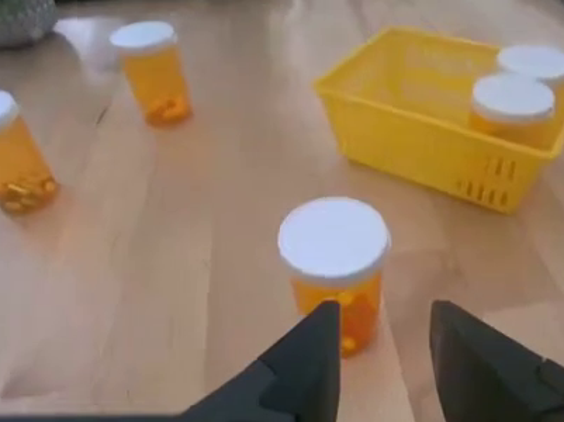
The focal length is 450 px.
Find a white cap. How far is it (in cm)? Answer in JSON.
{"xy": [334, 231], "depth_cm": 18.1}
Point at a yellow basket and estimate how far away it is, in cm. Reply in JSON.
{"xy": [395, 93], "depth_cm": 36.6}
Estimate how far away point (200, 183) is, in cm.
31.2
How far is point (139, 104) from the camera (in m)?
0.36
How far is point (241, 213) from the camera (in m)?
0.29
